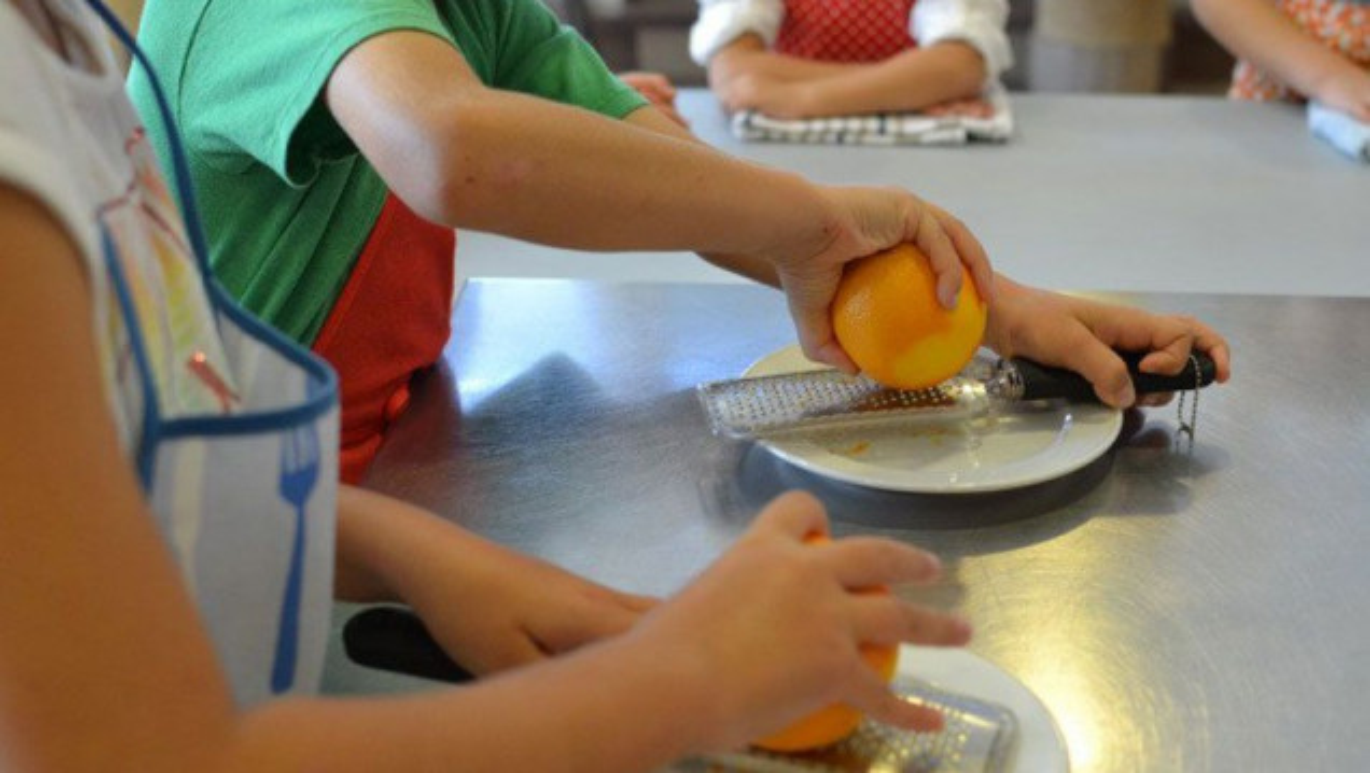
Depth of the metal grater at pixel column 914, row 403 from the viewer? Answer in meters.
1.224 m.

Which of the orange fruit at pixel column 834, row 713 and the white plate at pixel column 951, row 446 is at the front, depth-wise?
The orange fruit.

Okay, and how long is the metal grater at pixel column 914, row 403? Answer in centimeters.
27.2 cm.

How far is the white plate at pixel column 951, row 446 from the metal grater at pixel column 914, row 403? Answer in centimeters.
3.4 cm.

